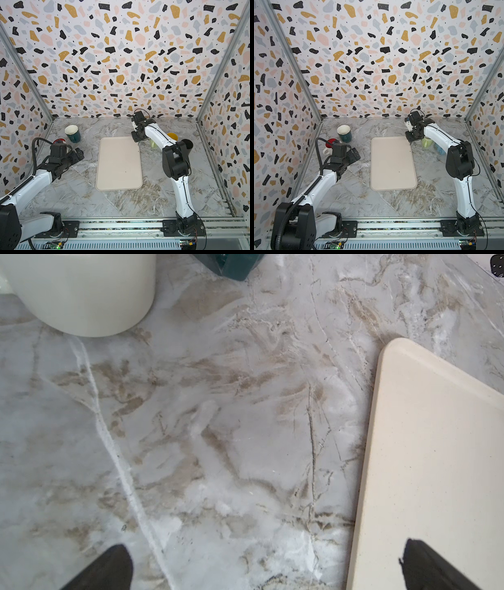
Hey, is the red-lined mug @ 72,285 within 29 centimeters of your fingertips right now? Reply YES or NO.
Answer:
YES
